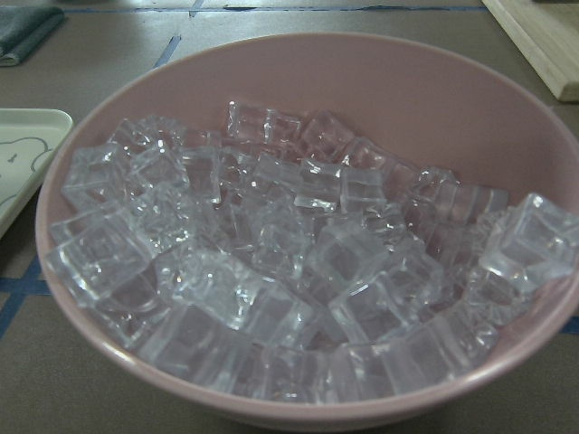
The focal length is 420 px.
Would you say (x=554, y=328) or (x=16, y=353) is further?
(x=16, y=353)

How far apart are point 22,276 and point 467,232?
245 mm

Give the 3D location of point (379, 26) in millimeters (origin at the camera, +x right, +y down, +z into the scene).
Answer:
(96, -207, 452)

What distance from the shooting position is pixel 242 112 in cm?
23.7

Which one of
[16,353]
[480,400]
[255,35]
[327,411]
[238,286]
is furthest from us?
[255,35]

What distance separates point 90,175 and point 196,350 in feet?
0.29

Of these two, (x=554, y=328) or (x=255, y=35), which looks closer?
(x=554, y=328)

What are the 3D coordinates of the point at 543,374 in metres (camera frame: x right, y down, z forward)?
(0.117, 0.072, 0.194)

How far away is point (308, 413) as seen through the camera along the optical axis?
0.318 ft

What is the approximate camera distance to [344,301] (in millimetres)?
146

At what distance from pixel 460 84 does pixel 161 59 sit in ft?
1.05

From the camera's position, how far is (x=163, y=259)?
0.14m

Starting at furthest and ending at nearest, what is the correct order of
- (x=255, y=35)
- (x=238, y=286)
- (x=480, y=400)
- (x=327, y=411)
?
(x=255, y=35)
(x=480, y=400)
(x=238, y=286)
(x=327, y=411)

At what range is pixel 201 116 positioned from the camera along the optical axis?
22.9 cm

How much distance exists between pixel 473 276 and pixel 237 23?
423 millimetres

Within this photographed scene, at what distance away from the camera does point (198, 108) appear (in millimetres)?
227

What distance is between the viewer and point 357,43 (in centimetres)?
22.6

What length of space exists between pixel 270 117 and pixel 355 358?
0.515ft

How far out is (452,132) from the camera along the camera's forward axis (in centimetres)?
21.8

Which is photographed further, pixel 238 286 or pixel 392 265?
pixel 392 265

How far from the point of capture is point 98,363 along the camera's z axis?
0.682ft

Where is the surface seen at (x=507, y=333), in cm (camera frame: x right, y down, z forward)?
(6.8, 3.6, 13.1)

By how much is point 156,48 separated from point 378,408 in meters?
0.44
